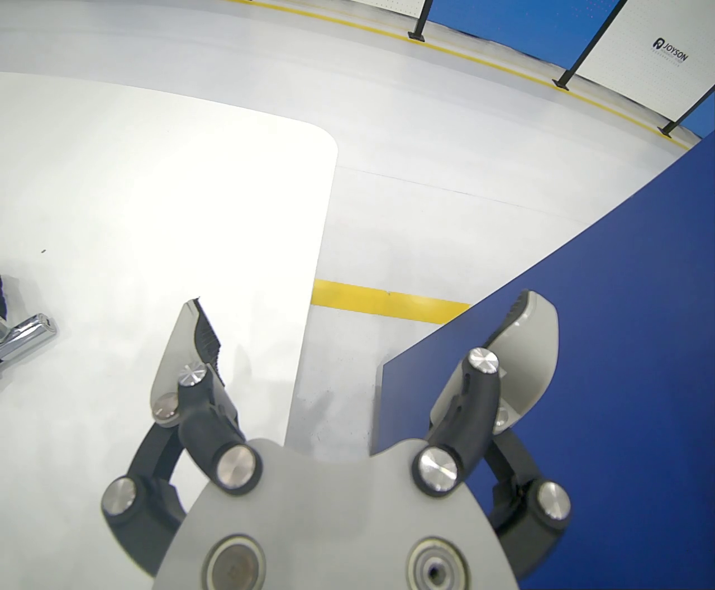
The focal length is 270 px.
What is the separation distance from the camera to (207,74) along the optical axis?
4.723 feet

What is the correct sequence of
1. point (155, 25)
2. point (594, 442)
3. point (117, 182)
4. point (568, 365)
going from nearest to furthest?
1. point (594, 442)
2. point (568, 365)
3. point (117, 182)
4. point (155, 25)

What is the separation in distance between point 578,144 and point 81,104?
2.660 m

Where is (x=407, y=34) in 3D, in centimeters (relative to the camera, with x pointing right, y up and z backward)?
(52.2, 206.7, -215.7)

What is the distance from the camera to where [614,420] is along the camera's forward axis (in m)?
0.161

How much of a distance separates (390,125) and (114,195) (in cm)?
154.8

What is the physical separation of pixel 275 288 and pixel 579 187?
2.106 m

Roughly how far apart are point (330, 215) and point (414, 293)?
46.7 centimetres

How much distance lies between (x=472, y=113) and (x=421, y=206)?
41.04 inches

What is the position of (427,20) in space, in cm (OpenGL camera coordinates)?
(70.3, 221.6, -216.1)

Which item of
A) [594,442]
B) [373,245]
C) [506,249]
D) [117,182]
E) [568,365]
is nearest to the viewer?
[594,442]

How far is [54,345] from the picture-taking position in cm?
18.3

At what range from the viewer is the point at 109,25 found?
5.144ft

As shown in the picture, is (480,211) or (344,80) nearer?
(480,211)

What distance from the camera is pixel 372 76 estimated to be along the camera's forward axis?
172.3 cm

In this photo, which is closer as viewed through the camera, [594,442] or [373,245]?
[594,442]

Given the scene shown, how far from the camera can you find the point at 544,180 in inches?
60.31

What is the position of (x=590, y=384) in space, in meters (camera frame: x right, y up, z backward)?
(0.182, -0.077, -0.185)

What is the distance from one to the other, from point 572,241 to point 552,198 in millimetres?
1616

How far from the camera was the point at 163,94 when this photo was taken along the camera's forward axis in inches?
13.24

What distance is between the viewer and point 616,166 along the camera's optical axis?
180.4 centimetres

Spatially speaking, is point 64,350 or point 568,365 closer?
point 64,350

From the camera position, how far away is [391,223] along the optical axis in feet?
3.830
